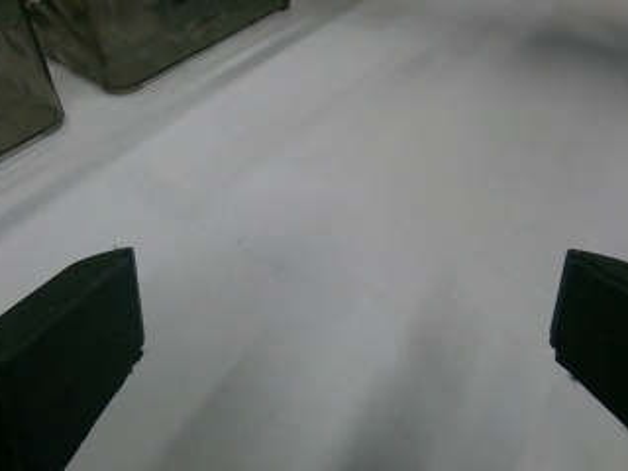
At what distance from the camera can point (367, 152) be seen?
199 millimetres

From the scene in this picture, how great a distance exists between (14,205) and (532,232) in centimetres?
20.4

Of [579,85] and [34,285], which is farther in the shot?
[579,85]

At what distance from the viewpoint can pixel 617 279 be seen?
0.230ft

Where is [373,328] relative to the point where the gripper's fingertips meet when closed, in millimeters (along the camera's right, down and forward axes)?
(12, 23, 28)

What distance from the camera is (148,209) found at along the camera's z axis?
0.527 feet

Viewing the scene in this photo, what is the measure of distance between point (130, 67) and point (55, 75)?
0.041 m

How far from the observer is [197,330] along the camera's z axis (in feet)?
0.437

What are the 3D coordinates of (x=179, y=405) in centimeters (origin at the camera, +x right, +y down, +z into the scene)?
(-3.8, 4.8, 11.8)

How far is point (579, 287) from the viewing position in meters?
0.075

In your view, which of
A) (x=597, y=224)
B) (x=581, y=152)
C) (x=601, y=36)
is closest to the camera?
(x=597, y=224)

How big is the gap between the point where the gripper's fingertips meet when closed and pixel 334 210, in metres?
0.062

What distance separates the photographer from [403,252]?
0.164 metres

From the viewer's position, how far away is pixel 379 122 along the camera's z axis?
0.706ft

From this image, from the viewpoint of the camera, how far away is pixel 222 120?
20.0 cm

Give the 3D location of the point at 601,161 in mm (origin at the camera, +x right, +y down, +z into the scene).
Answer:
(148, -38, 220)

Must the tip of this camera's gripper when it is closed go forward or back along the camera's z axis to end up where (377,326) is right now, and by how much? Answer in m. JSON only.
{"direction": "forward", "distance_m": 0.029}

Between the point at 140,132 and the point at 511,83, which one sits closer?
the point at 140,132

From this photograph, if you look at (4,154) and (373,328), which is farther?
(4,154)

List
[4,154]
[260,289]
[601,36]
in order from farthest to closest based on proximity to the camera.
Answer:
[601,36] > [4,154] > [260,289]

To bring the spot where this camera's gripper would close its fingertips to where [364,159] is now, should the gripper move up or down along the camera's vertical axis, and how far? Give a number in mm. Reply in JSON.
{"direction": "up", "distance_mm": 42}

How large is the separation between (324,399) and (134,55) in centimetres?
17.1

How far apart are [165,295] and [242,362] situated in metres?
0.034

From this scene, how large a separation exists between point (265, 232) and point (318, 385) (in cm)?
6.0

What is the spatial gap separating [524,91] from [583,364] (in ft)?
0.739

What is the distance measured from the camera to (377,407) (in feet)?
0.412

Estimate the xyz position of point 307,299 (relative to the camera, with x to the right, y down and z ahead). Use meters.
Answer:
(-0.002, 0.022, 0.146)
